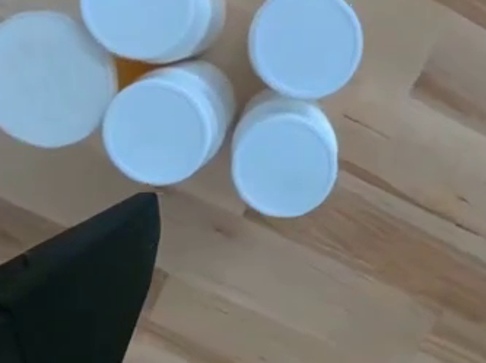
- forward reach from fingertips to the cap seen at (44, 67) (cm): 5.5
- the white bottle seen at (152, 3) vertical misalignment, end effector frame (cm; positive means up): 4.0
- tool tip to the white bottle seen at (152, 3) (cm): 8.7
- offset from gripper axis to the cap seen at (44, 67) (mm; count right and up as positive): [-91, 20]
